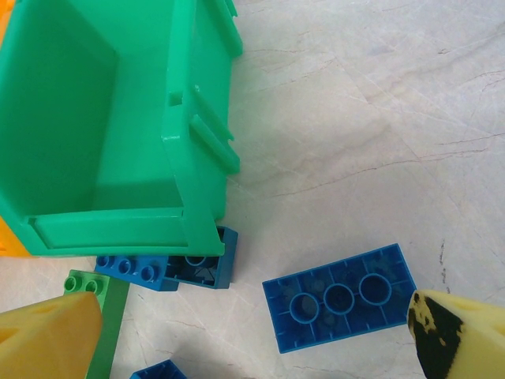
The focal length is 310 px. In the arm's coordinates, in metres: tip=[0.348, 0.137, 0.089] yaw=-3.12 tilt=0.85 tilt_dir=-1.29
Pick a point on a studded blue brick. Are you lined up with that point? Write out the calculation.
Studded blue brick: at (357, 295)
Going straight down, the gripper lands at: (287, 306)
Offset right in the picture ≈ 0.031 m
Offset up in the picture ≈ 0.004 m
Picture right, in the arm's axes = (cos(yaw), sin(yaw)) = (cos(-3.12), sin(-3.12)) = (-1.000, -0.022)
Picture up, in the arm's axes = (-sin(yaw), cos(yaw)) = (0.022, -1.000)
Move = offset right × picture right + offset up × picture up = 0.031 × (-1.000, -0.022) + 0.004 × (0.022, -1.000) = (-0.031, -0.005) m
New position = tip + move = (0.348, 0.137) + (-0.031, -0.005) = (0.317, 0.132) m
Length of the move = √((-0.031)² + (-0.005)²) = 0.031 m
Lined up (within 0.02 m)? 0.031 ≥ 0.02, so no
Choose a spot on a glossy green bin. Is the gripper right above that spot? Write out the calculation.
Glossy green bin: at (118, 158)
Going straight down, the gripper lands at: (287, 306)
Offset right in the picture ≈ -0.122 m
Offset up in the picture ≈ 0.102 m
Picture right, in the arm's axes = (cos(yaw), sin(yaw)) = (cos(-3.12), sin(-3.12)) = (-1.000, -0.022)
Picture up, in the arm's axes = (-sin(yaw), cos(yaw)) = (0.022, -1.000)
Move = offset right × picture right + offset up × picture up = -0.122 × (-1.000, -0.022) + 0.102 × (0.022, -1.000) = (0.124, -0.099) m
New position = tip + move = (0.348, 0.137) + (0.124, -0.099) = (0.472, 0.038) m
Length of the move = √(0.124² + (-0.099)²) = 0.159 m
Lined up (within 0.02 m)? 0.159 ≥ 0.02, so no
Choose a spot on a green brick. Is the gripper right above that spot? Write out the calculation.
Green brick: at (111, 291)
Going straight down, the gripper lands at: (287, 306)
Offset right in the picture ≈ -0.105 m
Offset up in the picture ≈ 0.008 m
Picture right, in the arm's axes = (cos(yaw), sin(yaw)) = (cos(-3.12), sin(-3.12)) = (-1.000, -0.022)
Picture up, in the arm's axes = (-sin(yaw), cos(yaw)) = (0.022, -1.000)
Move = offset right × picture right + offset up × picture up = -0.105 × (-1.000, -0.022) + 0.008 × (0.022, -1.000) = (0.105, -0.006) m
New position = tip + move = (0.348, 0.137) + (0.105, -0.006) = (0.453, 0.131) m
Length of the move = √(0.105² + (-0.006)²) = 0.105 m
Lined up (within 0.02 m)? 0.105 ≥ 0.02, so no
